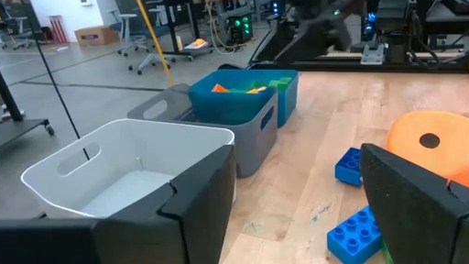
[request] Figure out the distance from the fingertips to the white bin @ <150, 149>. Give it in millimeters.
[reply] approximately 344 millimeters
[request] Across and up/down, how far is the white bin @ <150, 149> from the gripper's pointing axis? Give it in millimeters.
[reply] 172 millimeters to the left and 144 millimeters down
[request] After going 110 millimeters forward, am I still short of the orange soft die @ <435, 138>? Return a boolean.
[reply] true
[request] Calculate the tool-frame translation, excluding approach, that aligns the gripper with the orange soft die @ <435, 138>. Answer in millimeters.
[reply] 143 millimeters to the right and 69 millimeters down
